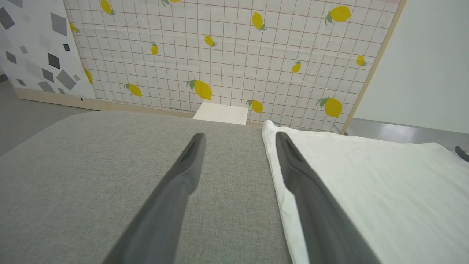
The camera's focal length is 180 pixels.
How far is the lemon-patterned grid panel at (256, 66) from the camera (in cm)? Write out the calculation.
True size ~ 128.6 cm
Edges: (84, 66), (373, 66)
Apparent size = 373 - 84 = 289 px
Depth = focal length * true size / apparent size = 180 * 128.6 / 289 = 80.1 cm
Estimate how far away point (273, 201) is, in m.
0.200
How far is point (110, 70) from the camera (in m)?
0.849
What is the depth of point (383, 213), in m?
0.195
